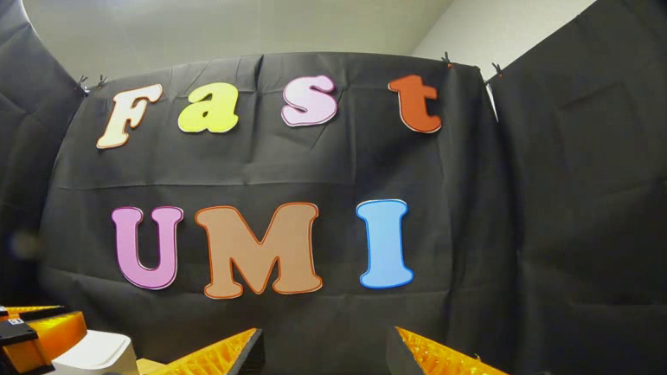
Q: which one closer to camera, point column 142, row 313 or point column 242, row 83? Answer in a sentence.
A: Between point column 142, row 313 and point column 242, row 83, the one closer to the camera is point column 142, row 313.
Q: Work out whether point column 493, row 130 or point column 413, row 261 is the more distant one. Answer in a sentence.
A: When point column 493, row 130 and point column 413, row 261 are compared by camera distance, the farther is point column 493, row 130.
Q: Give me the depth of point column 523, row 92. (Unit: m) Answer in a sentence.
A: Point column 523, row 92 is at a depth of 0.986 meters.
